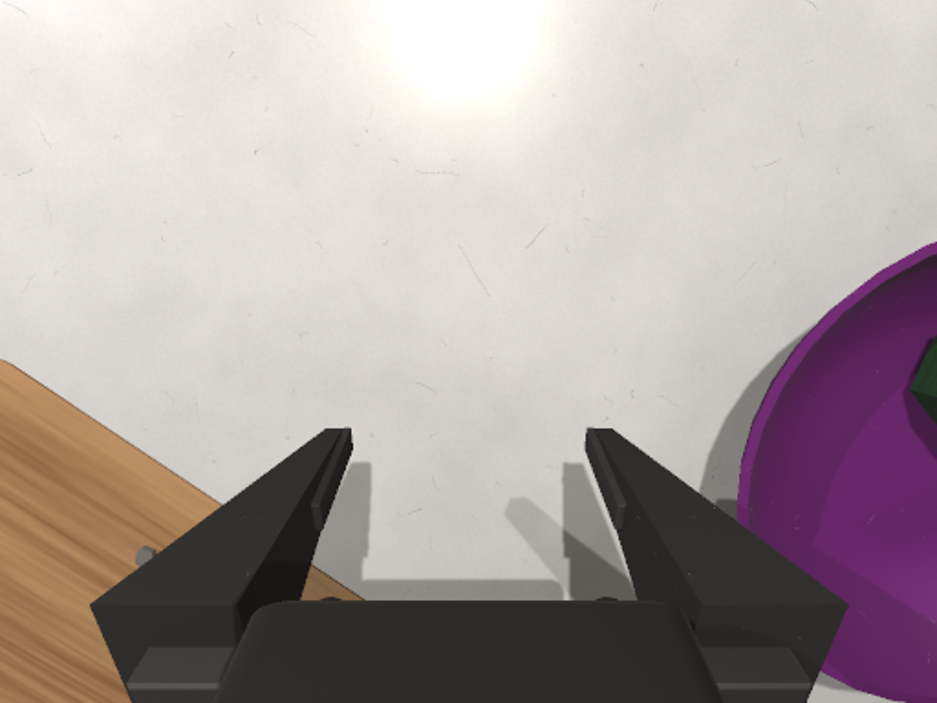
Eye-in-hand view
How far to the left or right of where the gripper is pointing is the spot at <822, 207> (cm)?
Right: 10.9 centimeters

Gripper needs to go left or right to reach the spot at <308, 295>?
Left

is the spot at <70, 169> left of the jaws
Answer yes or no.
Yes

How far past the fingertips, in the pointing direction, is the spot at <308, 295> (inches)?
Approximately 1.6 inches

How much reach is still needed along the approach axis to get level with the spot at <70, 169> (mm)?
Approximately 48 millimeters

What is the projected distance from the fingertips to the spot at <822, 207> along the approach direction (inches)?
Approximately 1.9 inches

